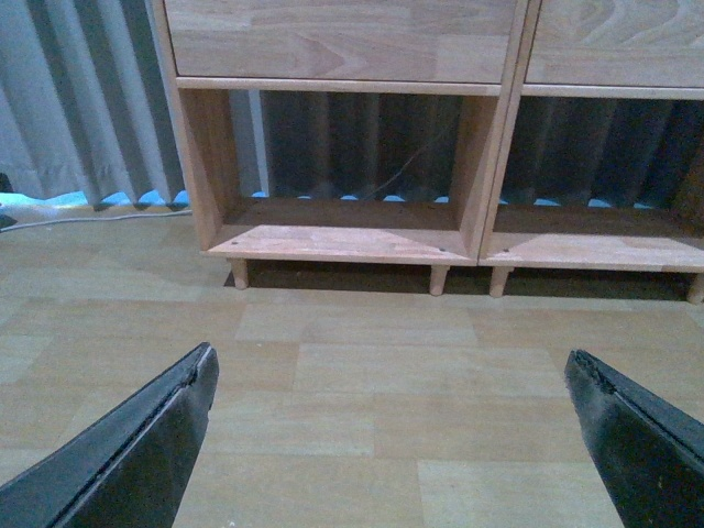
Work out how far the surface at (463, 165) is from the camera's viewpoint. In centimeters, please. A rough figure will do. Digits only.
102
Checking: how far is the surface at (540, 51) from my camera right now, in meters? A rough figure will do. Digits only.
0.73
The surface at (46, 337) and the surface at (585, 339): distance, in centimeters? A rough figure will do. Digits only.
107
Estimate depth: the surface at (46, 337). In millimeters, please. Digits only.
854
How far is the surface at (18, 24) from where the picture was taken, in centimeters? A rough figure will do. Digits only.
108
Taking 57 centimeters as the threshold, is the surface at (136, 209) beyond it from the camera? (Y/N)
Y
